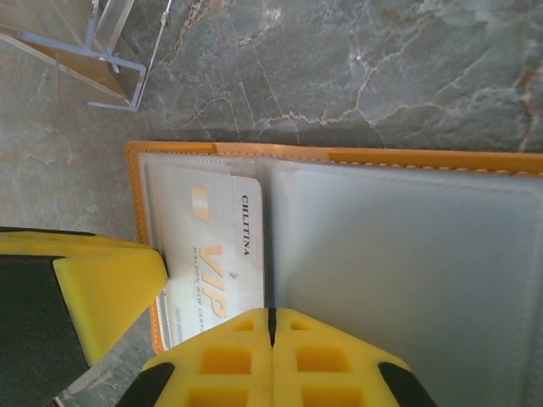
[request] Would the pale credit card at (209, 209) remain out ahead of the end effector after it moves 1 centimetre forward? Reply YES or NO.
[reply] YES
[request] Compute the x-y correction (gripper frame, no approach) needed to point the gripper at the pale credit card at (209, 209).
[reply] 2.2 centimetres to the left / 2.2 centimetres up
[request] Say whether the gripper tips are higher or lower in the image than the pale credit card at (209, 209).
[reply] lower
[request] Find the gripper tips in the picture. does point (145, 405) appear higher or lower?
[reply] lower
